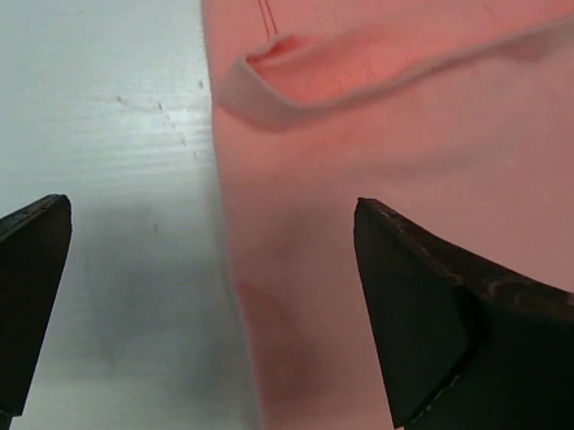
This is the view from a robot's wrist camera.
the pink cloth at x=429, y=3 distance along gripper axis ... 114 millimeters
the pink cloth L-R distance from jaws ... Right: 95 millimeters
